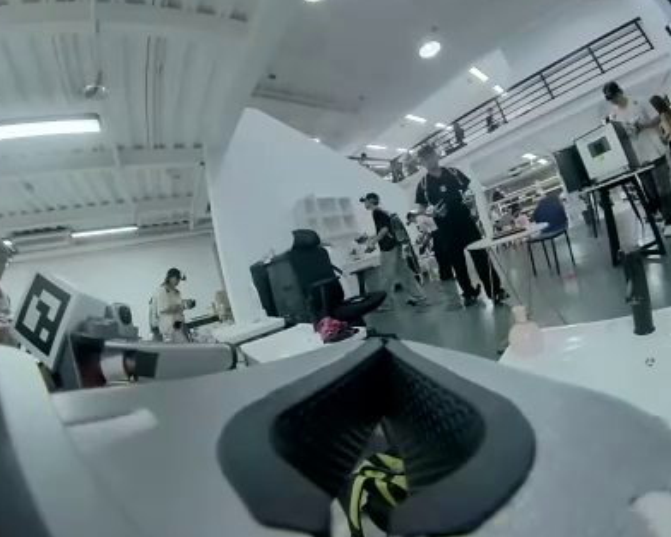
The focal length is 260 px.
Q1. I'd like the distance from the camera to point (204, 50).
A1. about 1.44 m

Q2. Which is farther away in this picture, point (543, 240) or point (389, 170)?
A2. point (389, 170)

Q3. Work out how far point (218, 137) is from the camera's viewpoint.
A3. about 2.31 m

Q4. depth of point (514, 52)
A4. about 3.55 m

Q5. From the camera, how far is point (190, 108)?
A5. about 2.06 m

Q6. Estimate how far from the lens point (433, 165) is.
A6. about 2.13 m

